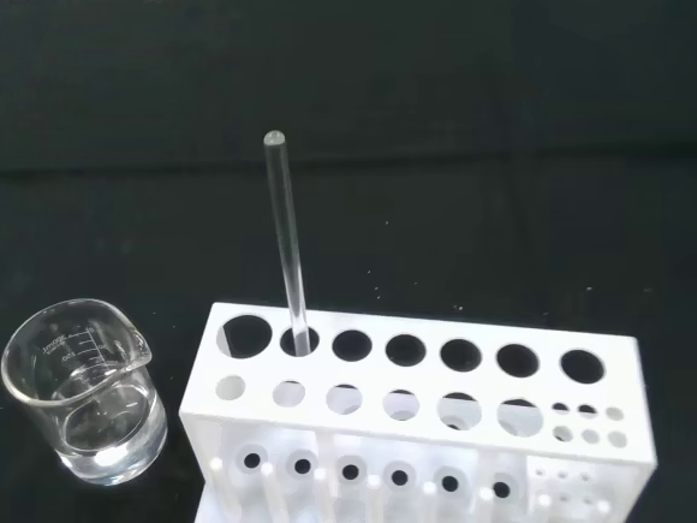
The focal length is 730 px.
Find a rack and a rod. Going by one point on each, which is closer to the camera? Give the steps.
Rack: pixel (427, 427), depth ~ 35.3 cm
Rod: pixel (285, 235), depth ~ 30.7 cm
Depths: 30.7 < 35.3
Answer: rod
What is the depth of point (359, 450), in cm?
43.6
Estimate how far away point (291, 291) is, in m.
0.340
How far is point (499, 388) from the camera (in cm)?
36.5
